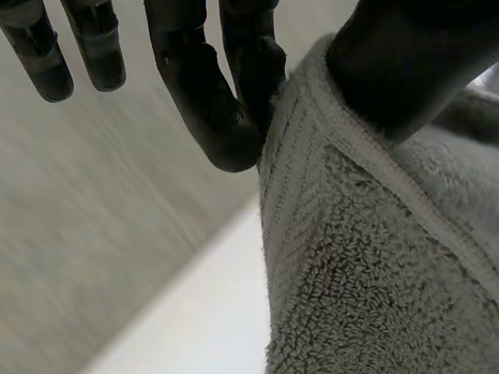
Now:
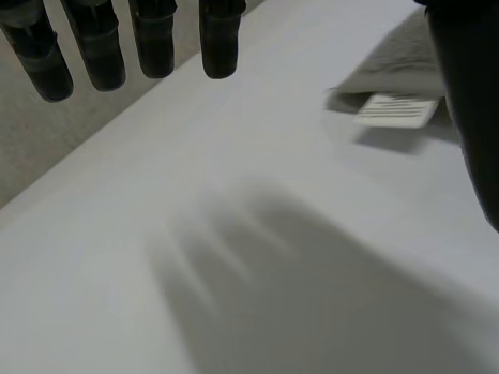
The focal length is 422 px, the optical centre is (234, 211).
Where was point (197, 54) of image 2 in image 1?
[170, 289]
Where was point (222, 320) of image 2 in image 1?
out of view
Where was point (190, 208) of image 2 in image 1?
out of view
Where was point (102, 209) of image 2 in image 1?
out of view
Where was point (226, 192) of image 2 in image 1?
out of view
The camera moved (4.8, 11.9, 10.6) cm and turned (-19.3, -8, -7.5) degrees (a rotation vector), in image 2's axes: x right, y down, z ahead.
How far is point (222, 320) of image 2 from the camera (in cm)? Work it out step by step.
Same point in image 1: out of view, so can't triangulate
Depth ≈ 20.1 cm
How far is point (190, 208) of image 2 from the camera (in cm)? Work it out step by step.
Same point in image 1: out of view, so can't triangulate
Depth ≈ 29.7 cm
